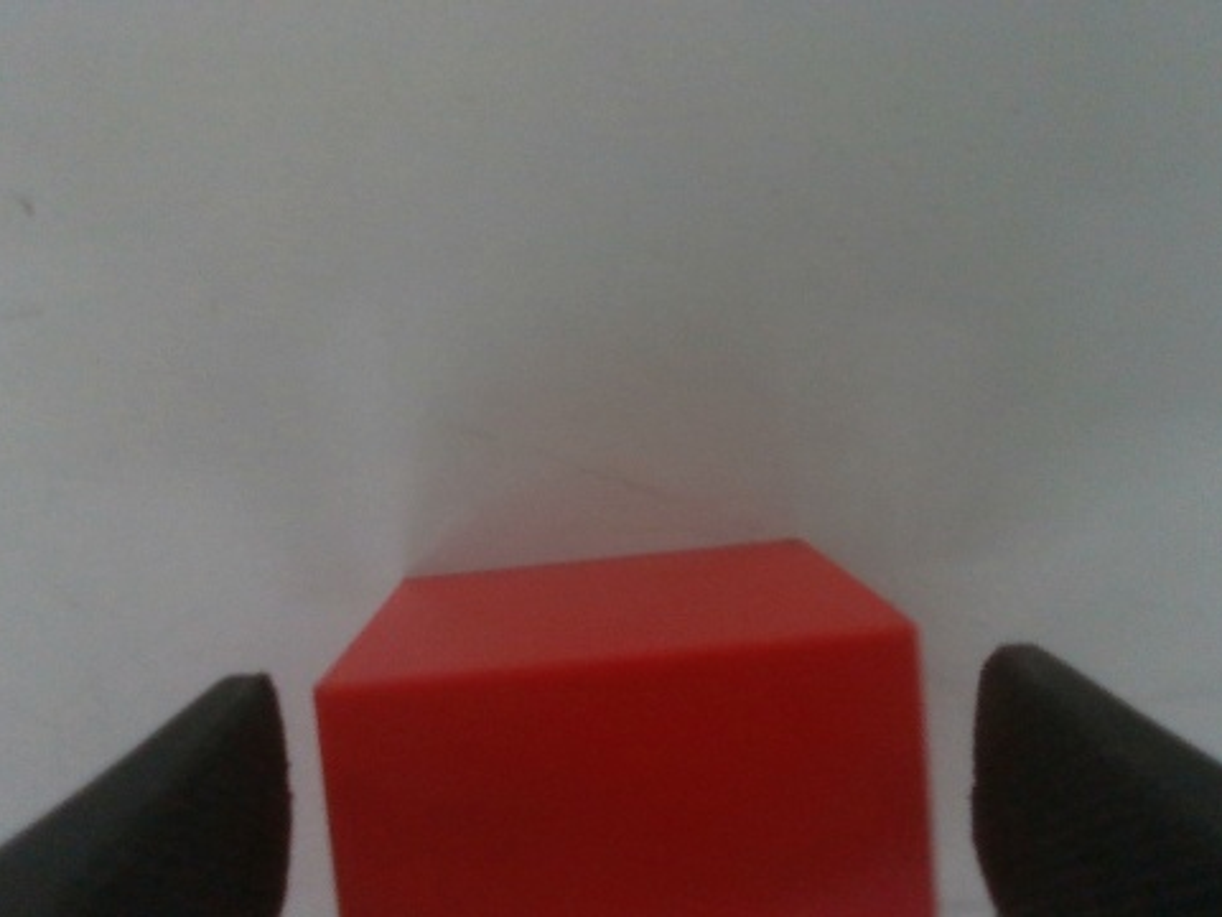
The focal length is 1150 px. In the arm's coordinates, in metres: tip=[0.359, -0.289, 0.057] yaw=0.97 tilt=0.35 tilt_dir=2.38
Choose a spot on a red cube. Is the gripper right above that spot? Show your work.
Red cube: pixel (617, 752)
Spot straight below the gripper: (654, 741)
Error right in the image ≈ -0.004 m
Error up in the image ≈ 0.004 m
Image right, in the arm's axes = (cos(yaw), sin(yaw)) = (cos(0.97), sin(0.97)) = (0.565, 0.825)
Image up, in the arm's axes = (-sin(yaw), cos(yaw)) = (-0.825, 0.565)
Move = error right × image right + error up × image up = -0.004 × (0.565, 0.825) + 0.004 × (-0.825, 0.565) = (-0.006, -0.001) m
Target = tip + move = (0.359, -0.289) + (-0.006, -0.001) = (0.353, -0.290) m
Length of the move = √((-0.006)² + (-0.001)²) = 0.006 m
Lined up (within 0.02 m)? 0.006 < 0.02, so yes
